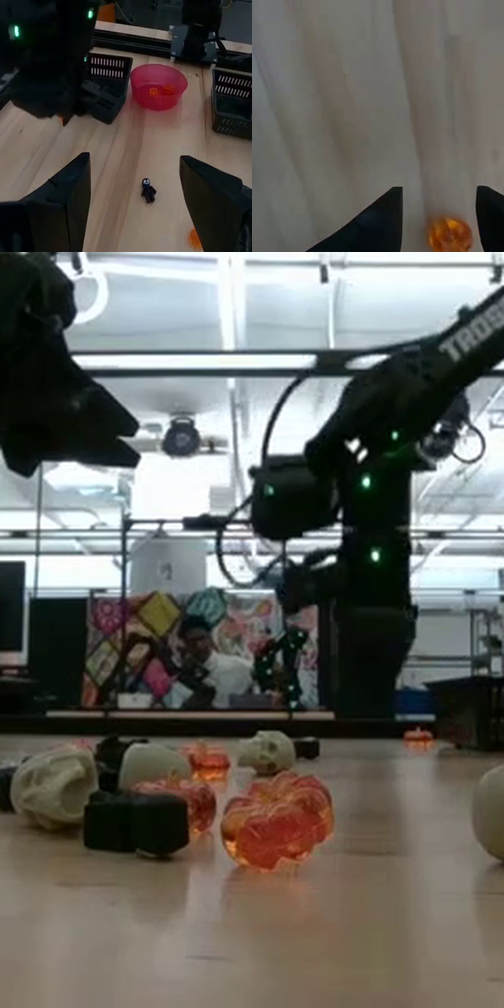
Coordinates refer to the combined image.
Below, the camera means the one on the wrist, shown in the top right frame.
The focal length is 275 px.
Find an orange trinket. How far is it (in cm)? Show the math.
Location: (449, 238)
Opposite edges: (428, 238), (472, 238)
Size in the image = 472 - 428 = 44 px
Physical size ≈ 2.4 cm
Distance = focal length × physical size / size in the image = 275 × 2.4 / 44 = 15.0 cm
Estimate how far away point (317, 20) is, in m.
0.106
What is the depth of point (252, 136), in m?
0.114
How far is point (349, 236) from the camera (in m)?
0.067
